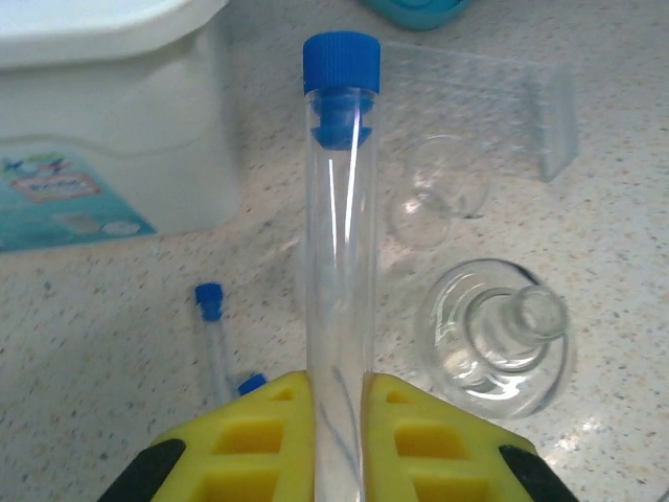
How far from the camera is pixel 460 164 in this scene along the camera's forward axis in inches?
11.19

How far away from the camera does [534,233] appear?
0.878ft

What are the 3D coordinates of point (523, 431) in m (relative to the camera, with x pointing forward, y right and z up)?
(0.224, 0.105, -0.100)

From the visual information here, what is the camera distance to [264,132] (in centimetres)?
28.7

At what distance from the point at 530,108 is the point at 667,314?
0.168 metres

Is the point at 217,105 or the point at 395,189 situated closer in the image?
the point at 217,105

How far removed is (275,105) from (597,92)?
0.249m

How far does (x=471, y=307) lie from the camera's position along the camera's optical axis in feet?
0.619

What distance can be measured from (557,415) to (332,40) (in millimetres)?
238

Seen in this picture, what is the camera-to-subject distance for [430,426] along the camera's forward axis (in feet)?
0.228

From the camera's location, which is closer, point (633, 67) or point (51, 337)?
point (51, 337)

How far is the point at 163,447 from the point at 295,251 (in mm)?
197

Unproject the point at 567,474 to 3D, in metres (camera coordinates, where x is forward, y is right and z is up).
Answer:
(0.216, 0.125, -0.120)

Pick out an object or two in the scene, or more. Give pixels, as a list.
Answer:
- small clear rack (470,99)
- round glass dish (491,335)

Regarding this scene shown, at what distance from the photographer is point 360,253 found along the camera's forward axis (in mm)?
81

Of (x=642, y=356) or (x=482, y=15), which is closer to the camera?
(x=642, y=356)

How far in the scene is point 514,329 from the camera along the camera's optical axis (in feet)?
0.532

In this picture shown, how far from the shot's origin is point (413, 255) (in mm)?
259
